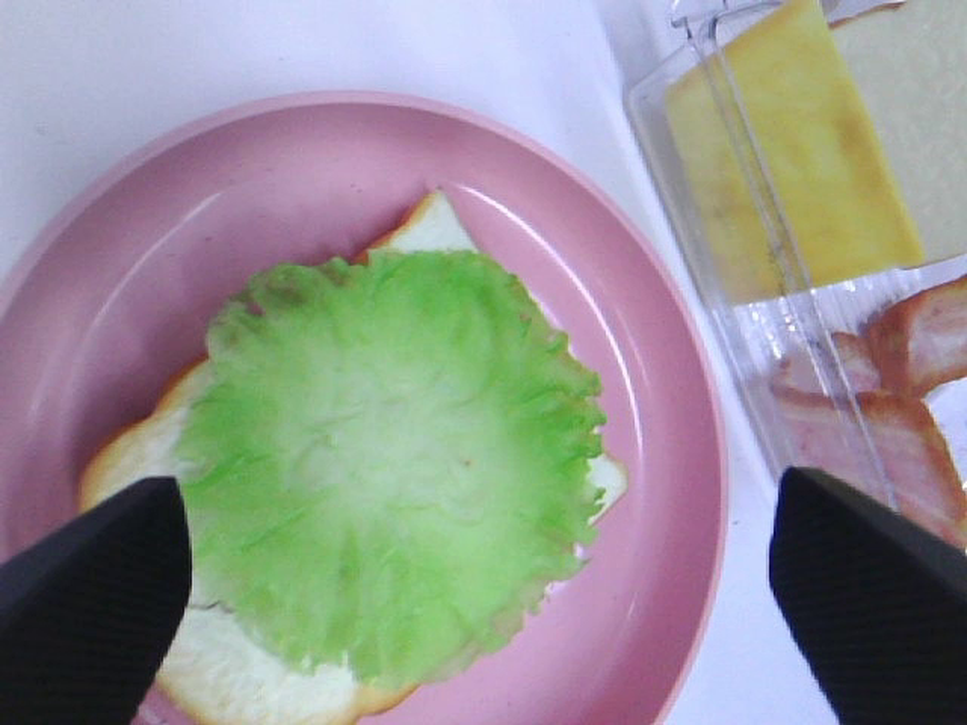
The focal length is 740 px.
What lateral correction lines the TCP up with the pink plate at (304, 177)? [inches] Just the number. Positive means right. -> -1.9
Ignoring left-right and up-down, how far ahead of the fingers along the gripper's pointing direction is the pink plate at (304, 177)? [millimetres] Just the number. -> 109
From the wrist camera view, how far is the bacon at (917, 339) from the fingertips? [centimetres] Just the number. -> 28.4
